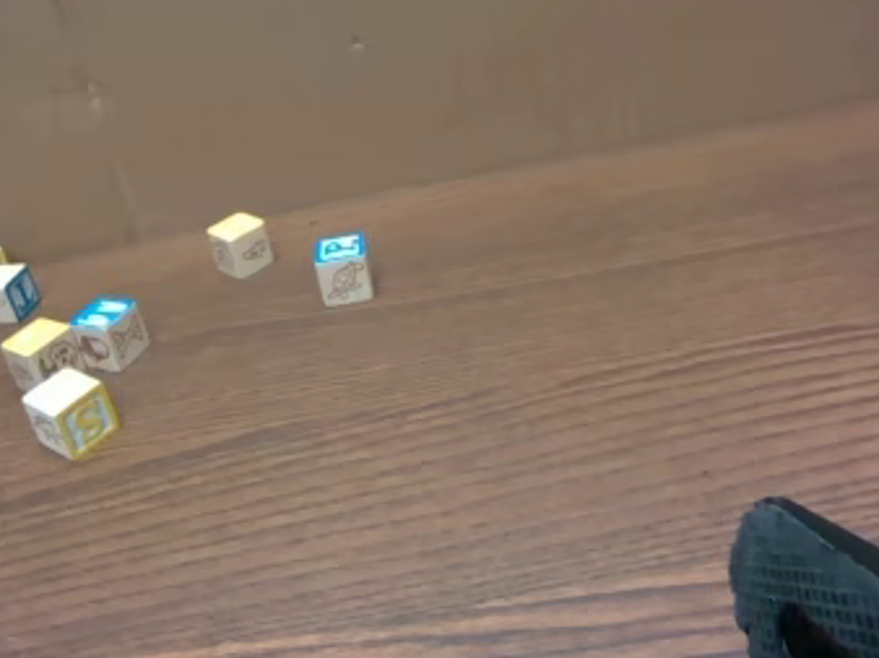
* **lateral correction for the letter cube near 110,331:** left
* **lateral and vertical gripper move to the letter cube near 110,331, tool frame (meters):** left by 0.13; down by 0.18
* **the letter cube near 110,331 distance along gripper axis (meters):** 0.33
